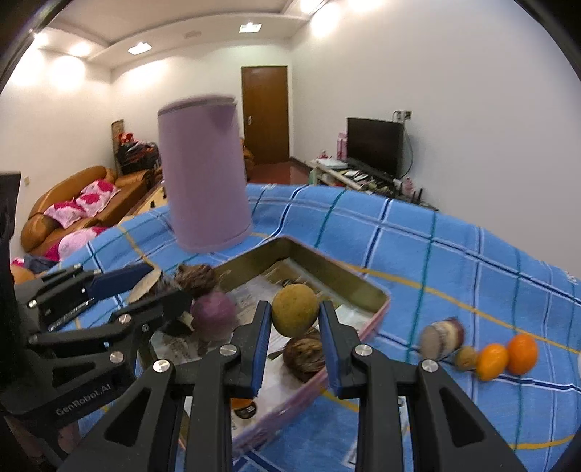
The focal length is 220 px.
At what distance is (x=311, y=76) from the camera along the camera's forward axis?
261.8 cm

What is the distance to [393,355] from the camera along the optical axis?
0.572 feet

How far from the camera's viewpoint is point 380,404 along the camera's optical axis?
50mm

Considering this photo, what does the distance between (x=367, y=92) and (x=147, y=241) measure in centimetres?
220.7

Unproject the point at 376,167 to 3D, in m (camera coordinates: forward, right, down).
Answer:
(1.687, 0.696, -0.690)

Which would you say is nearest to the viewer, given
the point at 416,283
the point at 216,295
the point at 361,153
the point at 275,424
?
the point at 275,424

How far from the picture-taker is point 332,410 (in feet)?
0.451

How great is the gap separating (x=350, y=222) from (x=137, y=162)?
397.1cm

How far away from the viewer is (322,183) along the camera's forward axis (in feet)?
7.644

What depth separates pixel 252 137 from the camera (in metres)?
3.796

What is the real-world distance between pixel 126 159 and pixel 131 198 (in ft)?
4.673

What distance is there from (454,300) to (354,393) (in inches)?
8.75

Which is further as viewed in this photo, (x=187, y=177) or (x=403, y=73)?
(x=403, y=73)

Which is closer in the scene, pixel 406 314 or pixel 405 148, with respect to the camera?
pixel 406 314

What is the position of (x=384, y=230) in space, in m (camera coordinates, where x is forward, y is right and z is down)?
(0.289, 0.126, -0.028)

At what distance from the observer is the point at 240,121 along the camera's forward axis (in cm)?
356.8

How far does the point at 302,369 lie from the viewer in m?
0.148
